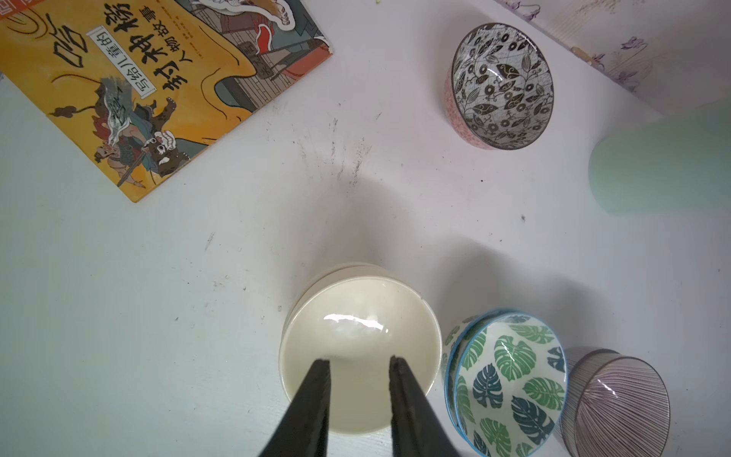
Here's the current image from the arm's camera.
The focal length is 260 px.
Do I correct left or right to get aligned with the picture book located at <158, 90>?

left

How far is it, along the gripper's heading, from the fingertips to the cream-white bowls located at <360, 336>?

0.096 metres

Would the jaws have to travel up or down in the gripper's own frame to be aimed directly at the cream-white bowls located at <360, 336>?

down

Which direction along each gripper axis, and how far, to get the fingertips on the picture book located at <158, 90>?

0.175 metres to the left, 0.085 metres up and 0.186 metres forward

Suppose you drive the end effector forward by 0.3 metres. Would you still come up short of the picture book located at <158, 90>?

no

